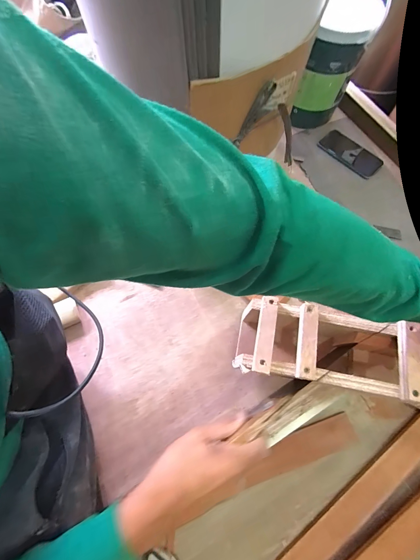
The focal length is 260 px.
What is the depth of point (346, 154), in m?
0.659
